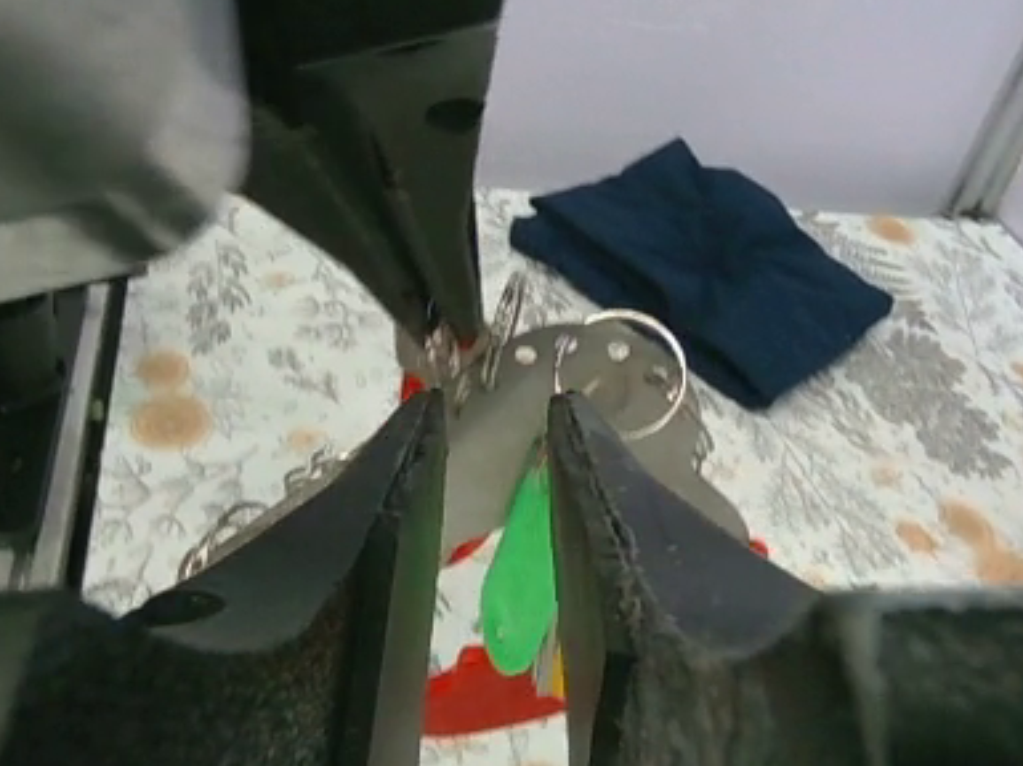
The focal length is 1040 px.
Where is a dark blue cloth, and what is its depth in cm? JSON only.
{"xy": [686, 243], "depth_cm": 70.1}
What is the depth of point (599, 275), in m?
0.686
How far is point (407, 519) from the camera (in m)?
0.102
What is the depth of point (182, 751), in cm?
4.1
